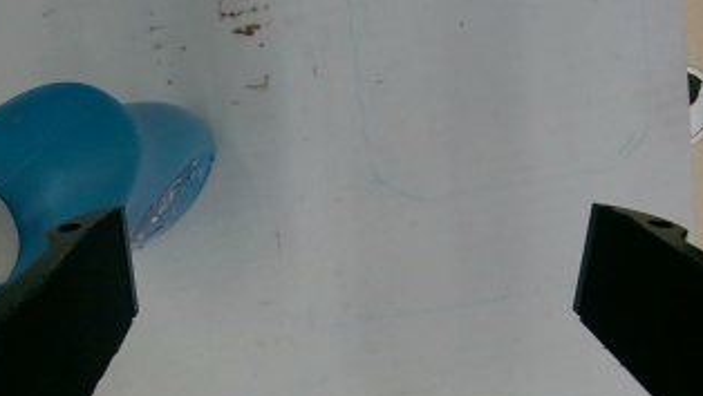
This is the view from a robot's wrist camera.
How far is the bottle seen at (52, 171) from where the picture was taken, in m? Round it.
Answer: 0.12 m
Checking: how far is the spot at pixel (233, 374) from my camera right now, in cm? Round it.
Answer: 31 cm
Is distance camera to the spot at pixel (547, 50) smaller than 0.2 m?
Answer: no
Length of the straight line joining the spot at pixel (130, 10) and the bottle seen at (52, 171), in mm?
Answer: 190 mm
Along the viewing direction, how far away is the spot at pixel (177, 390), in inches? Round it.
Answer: 12 in
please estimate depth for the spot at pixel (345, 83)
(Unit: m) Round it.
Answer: 0.30 m
